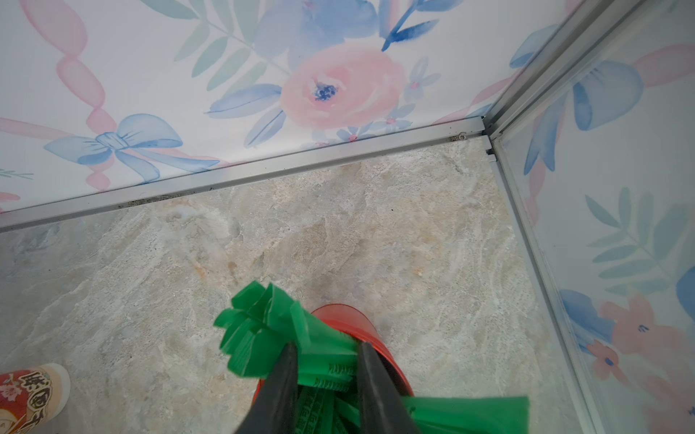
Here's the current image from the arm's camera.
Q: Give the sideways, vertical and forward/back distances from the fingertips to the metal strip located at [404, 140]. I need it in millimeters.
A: 101 mm right, 23 mm up and 299 mm forward to get there.
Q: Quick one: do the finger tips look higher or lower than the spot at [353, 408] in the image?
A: The finger tips are higher in the image.
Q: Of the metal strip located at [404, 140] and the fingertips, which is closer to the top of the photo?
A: The metal strip located at [404, 140] is closer to the top edge than the fingertips.
